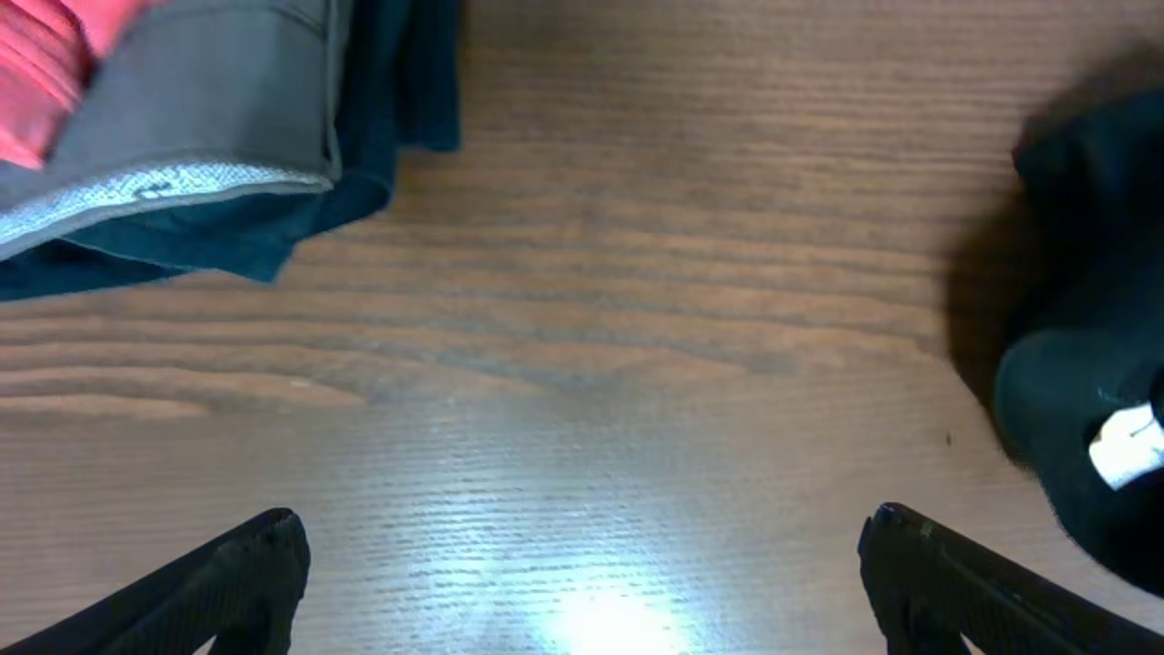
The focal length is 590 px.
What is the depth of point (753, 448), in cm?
25.8
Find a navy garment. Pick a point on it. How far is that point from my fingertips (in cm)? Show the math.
Where the fingertips would meet: pixel (580, 537), depth ≈ 9.5 cm
Navy garment: pixel (1081, 366), depth ≈ 23.4 cm
Forward = object depth − fingertip depth = 23.4 − 9.5 = 13.9 cm
Right of the fingertips ≈ 19.9 cm
Down from the fingertips ≈ -1.8 cm
Straight-line distance = √(forward² + right² + down²) = √(13.9² + 19.9² + (-1.8)²) = 24.3 cm
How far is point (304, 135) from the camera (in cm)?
14.3
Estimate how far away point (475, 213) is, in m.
0.241
